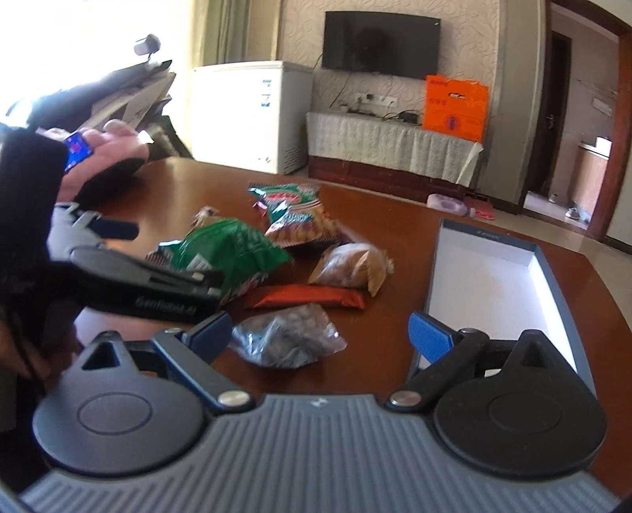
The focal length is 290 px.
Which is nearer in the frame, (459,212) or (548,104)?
(459,212)

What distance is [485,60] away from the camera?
1.599 meters

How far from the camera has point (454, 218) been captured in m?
0.525

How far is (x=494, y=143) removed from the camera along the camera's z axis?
1.816m

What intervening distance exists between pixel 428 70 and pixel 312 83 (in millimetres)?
939

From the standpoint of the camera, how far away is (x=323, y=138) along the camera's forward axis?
1989 mm

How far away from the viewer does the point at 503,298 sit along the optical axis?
298mm

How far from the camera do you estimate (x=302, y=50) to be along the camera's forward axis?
2.104m

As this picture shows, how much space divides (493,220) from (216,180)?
1838mm

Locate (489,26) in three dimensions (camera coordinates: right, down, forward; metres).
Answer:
(1.230, -1.612, 1.441)

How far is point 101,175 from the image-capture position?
0.474 meters

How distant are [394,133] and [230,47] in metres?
1.772

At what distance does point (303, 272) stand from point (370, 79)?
2.185 metres

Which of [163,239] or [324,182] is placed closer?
[163,239]

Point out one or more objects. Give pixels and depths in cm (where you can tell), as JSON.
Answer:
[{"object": "clear pouch", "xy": [286, 341]}, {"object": "box", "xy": [549, 272], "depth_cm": 29.2}, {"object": "green bag", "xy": [233, 249], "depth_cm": 26.0}]

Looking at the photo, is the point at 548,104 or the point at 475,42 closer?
the point at 475,42

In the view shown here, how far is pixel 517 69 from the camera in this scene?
148.3 centimetres

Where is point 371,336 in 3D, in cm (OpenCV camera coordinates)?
(4.2, 8.4, 25.0)
